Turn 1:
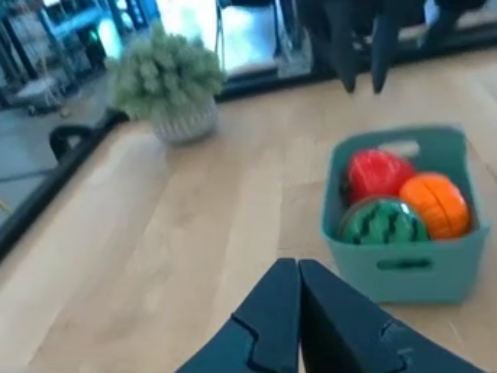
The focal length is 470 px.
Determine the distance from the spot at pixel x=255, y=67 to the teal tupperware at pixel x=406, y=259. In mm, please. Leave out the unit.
569
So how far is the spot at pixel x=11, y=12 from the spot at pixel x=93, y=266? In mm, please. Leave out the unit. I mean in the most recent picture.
4068
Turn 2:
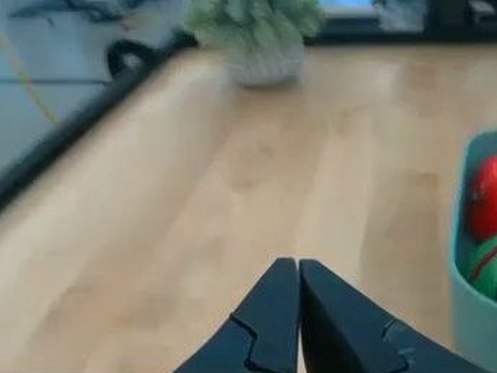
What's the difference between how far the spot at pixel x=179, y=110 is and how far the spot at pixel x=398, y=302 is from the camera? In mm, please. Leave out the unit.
246
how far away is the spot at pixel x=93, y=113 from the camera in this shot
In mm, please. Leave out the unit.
514
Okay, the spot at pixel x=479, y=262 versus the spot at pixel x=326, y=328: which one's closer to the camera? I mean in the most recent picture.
spot at pixel x=326, y=328
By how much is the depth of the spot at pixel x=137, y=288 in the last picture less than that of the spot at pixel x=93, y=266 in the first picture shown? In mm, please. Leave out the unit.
136
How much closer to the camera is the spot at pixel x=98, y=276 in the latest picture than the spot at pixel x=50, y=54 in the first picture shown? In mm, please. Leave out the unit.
3782
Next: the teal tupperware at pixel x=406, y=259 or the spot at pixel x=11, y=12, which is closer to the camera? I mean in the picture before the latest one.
teal tupperware at pixel x=406, y=259
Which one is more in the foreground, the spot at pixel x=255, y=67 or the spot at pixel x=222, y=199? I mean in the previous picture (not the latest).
spot at pixel x=222, y=199
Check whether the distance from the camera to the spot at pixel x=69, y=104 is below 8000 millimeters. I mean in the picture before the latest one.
yes
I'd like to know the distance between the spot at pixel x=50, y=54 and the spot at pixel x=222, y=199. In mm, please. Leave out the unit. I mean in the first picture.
4149
